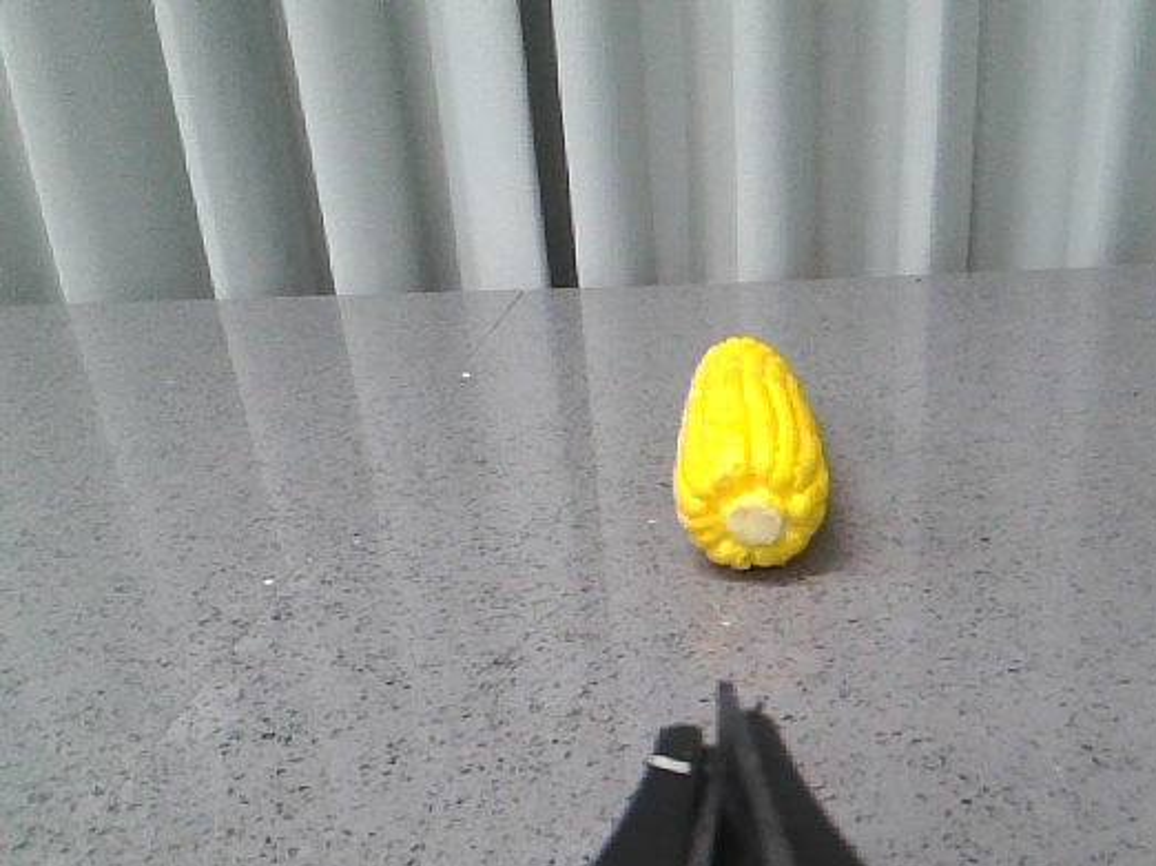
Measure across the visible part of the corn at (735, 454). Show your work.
True size ≈ 5.1 cm
Edges: (676, 454), (827, 454)
Size in pixels = 827 - 676 = 151 px
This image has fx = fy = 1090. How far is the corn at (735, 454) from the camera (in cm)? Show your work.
Depth = focal length · true size / size in pixels = 1090 · 5.1 / 151 = 36.8 cm
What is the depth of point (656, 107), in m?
0.726
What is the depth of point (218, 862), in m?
0.246
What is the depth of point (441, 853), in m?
0.245
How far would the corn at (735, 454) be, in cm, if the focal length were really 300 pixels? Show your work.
Depth = focal length · true size / size in pixels = 300 · 5.1 / 151 = 10.1 cm
